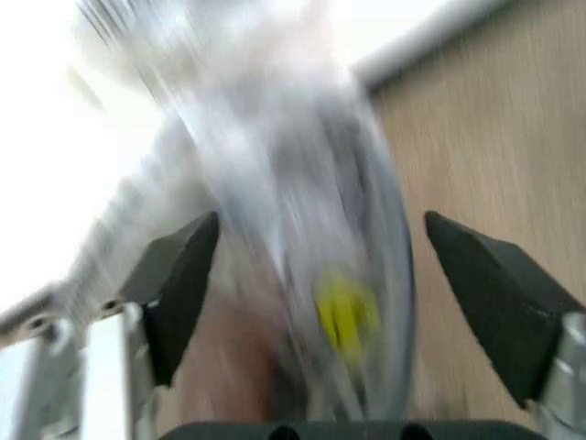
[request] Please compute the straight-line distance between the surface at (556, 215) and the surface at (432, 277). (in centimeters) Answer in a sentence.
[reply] A string stretched from the surface at (556, 215) to the surface at (432, 277) would measure 13.9 cm.
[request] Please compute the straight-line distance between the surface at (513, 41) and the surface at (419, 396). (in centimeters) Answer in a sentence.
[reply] A string stretched from the surface at (513, 41) to the surface at (419, 396) would measure 38.6 cm.
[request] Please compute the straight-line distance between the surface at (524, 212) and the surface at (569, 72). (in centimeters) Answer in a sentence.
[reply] A string stretched from the surface at (524, 212) to the surface at (569, 72) would measure 15.9 cm.
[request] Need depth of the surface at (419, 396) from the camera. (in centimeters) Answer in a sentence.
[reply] The distance from the camera to the surface at (419, 396) is 32.1 cm.
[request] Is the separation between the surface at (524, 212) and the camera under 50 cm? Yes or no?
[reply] yes
